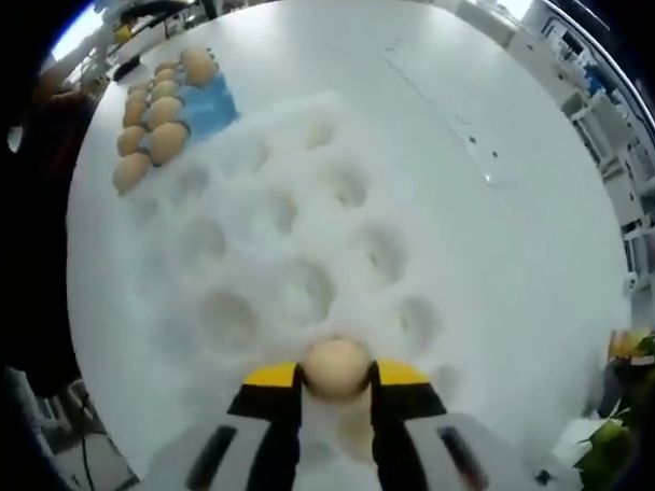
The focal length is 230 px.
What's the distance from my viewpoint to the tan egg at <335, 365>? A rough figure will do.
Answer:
The depth is 4 in.
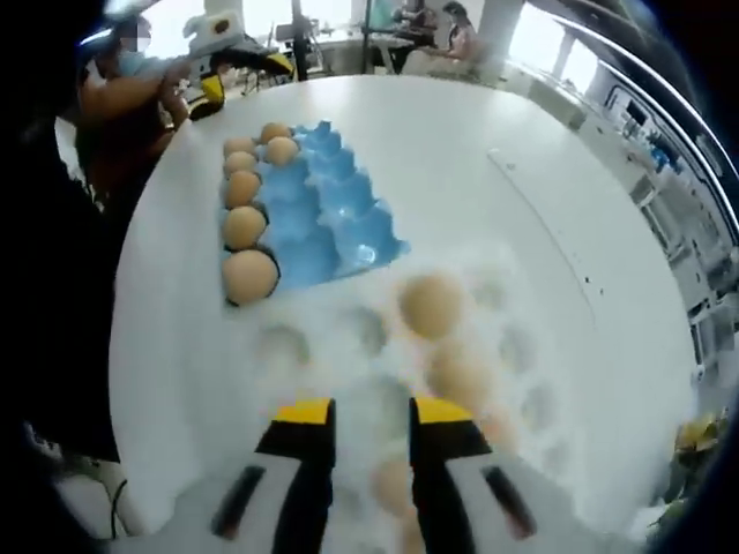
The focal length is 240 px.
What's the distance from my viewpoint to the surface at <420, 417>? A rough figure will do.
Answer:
The depth is 3 in.
